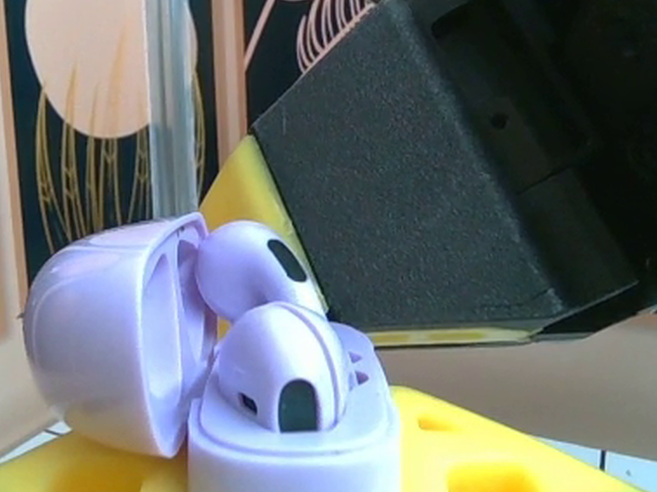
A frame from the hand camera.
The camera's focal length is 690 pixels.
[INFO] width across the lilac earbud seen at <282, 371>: 14 millimetres
